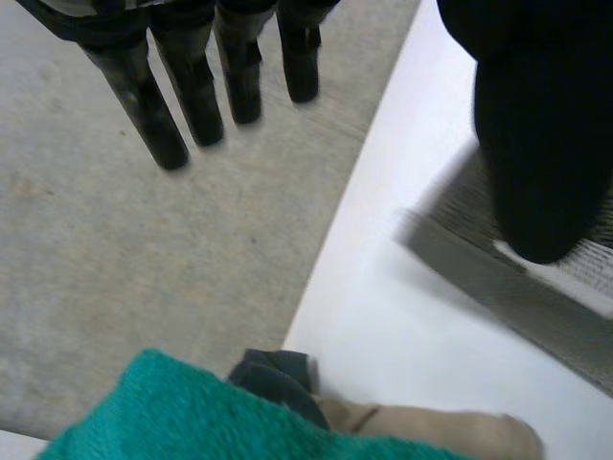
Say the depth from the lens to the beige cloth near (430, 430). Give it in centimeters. around 17.3 centimeters
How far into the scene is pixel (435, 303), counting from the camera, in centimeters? around 23.9 centimeters
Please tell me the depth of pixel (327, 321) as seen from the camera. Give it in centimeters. around 42.1 centimeters
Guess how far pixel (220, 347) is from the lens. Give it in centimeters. around 55.9 centimeters
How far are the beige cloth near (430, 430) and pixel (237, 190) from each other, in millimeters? around 429 millimeters
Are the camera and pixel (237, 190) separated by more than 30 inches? no
